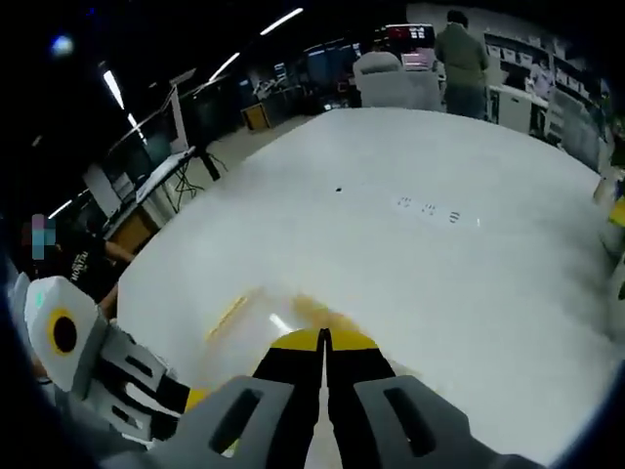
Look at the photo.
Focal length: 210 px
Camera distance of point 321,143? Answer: 59.9 cm
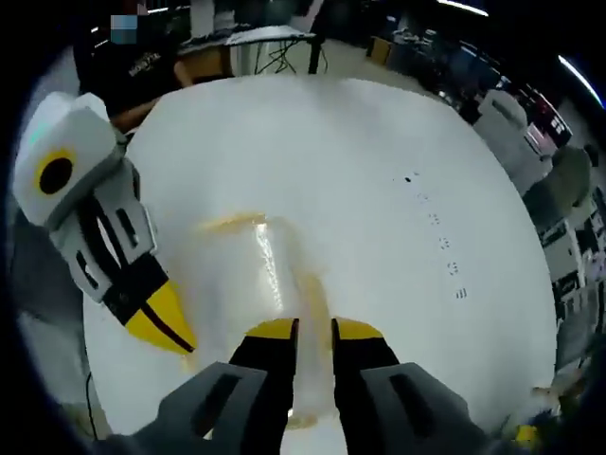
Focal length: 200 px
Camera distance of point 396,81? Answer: 289.7 cm
